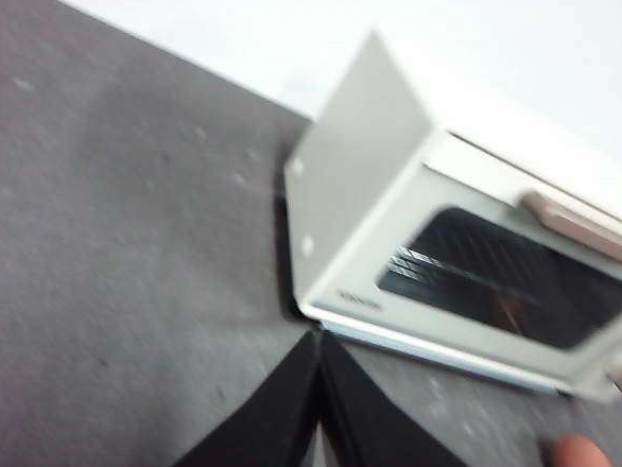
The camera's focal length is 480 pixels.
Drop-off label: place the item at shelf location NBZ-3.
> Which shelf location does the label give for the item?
The label gives shelf location NBZ-3.
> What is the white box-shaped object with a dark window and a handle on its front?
It is a small countertop oven.
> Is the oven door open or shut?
Shut
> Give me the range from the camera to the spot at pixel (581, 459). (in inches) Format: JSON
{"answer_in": 15.8}
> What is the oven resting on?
The oven is resting on a dark grey surface.
